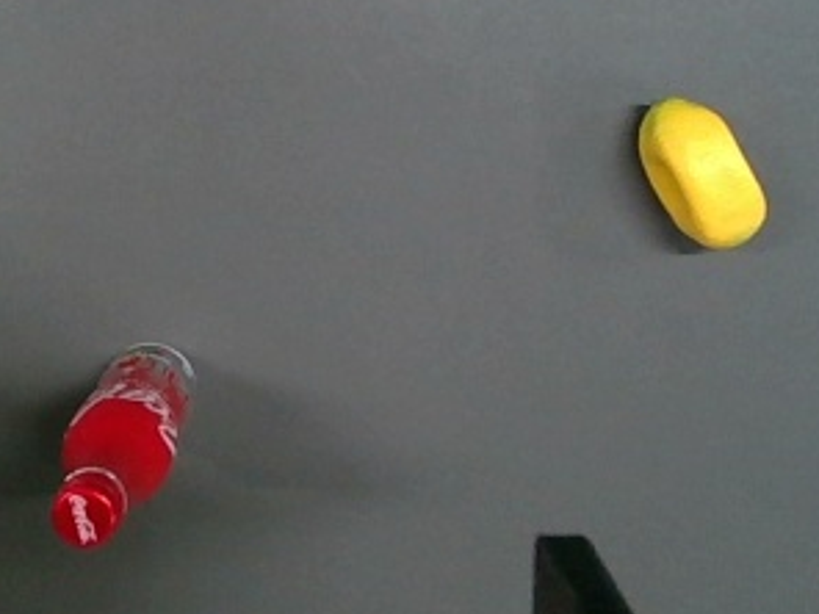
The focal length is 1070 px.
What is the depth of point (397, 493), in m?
0.62
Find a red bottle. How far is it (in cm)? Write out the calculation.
Pixel: (117, 452)
Edges: (74, 423), (168, 470)
Span in the image = sqrt((168 - 74)**2 + (470 - 423)**2) = 105 px
Real span ~ 4.9 cm
Distance from the camera = focal length * real span / span in the image = 1070 * 4.9 / 105 = 49.9 cm
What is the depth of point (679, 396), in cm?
61.3
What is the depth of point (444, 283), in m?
0.61
